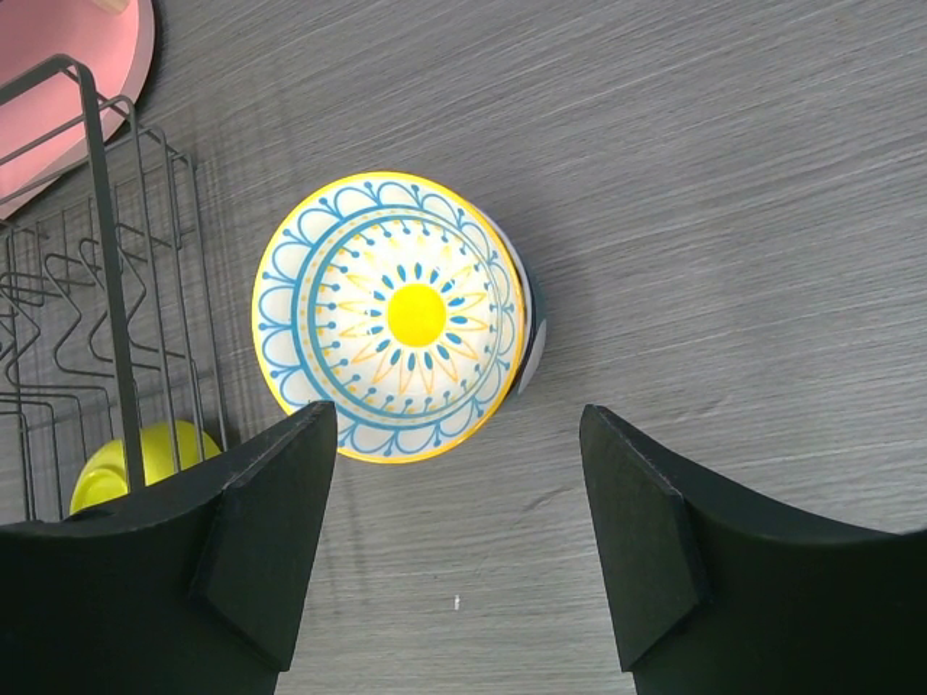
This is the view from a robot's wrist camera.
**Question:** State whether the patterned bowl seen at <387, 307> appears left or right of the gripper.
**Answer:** Left

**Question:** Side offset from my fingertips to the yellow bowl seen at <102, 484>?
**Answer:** Left 224 millimeters

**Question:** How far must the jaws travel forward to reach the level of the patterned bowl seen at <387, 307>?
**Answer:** Around 114 millimeters

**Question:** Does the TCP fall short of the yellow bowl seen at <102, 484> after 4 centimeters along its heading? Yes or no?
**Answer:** Yes

